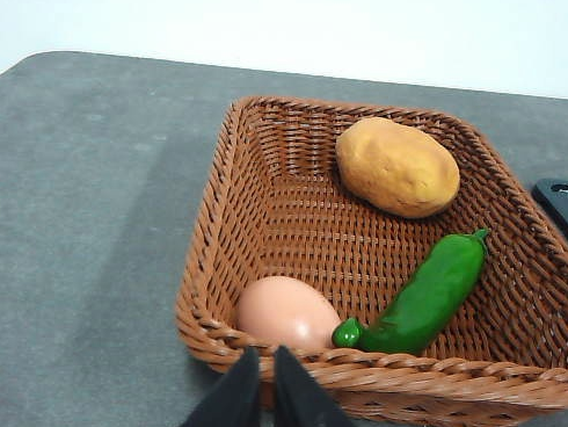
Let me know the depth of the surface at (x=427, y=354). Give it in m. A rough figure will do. 0.28
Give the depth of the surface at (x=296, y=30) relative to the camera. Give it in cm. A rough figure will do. 69
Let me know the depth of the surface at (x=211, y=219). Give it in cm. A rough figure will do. 28
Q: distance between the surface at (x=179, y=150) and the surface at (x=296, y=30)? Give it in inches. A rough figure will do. 12
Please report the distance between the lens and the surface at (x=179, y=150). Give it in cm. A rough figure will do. 48
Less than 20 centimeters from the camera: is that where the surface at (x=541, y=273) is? No
